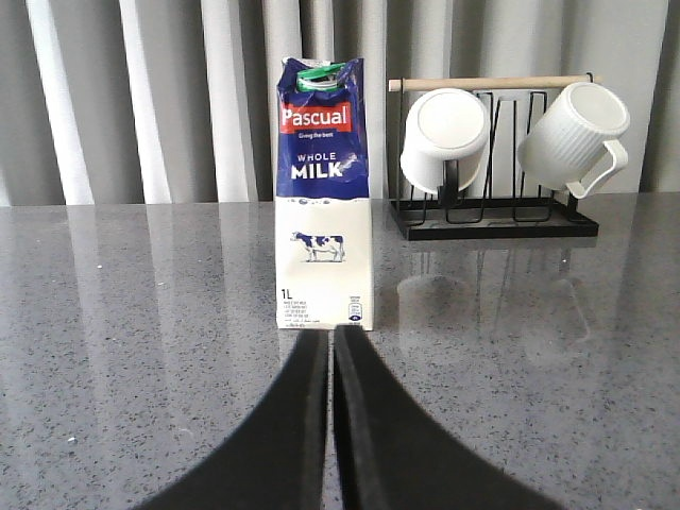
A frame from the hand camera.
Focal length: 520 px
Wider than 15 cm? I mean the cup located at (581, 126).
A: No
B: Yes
A: No
